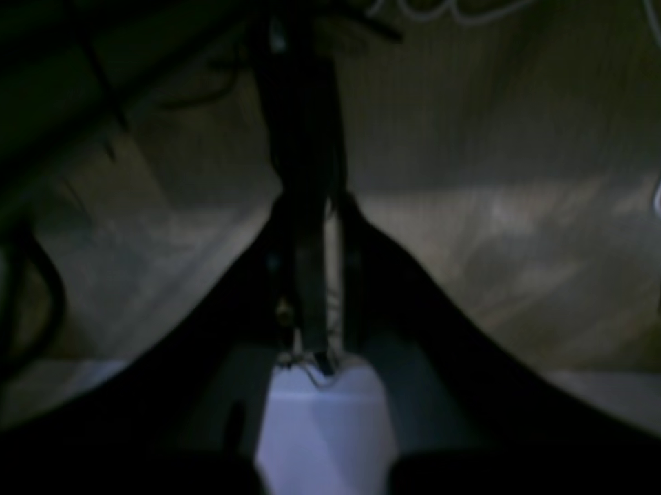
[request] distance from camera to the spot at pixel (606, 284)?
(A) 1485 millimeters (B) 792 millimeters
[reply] B
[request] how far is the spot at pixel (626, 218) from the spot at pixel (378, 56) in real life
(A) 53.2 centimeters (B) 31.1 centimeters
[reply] A
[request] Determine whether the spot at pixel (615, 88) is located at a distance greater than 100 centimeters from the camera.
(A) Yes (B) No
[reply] B
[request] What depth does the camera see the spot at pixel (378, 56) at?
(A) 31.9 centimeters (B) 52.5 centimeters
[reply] B
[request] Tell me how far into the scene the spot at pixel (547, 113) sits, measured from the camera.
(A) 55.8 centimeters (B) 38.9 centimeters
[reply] A
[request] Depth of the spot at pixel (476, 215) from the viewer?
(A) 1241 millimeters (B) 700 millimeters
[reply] B
